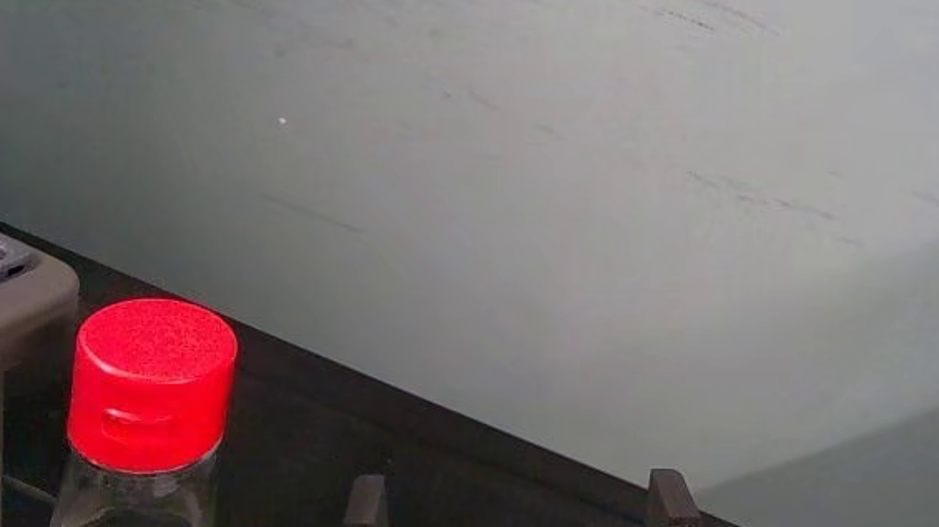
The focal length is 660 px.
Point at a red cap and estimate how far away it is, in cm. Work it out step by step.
Pixel: (153, 358)
Opposite edges: (142, 473), (162, 300)
Span in pixels = √((162 − 142)² + (473 − 300)²) = 174 px
Physical span ≈ 3.5 cm
Distance from the camera = focal length × physical span / span in pixels = 660 × 3.5 / 174 = 13.3 cm
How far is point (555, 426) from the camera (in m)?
0.755
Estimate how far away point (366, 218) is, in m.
0.707
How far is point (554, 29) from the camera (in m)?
0.599
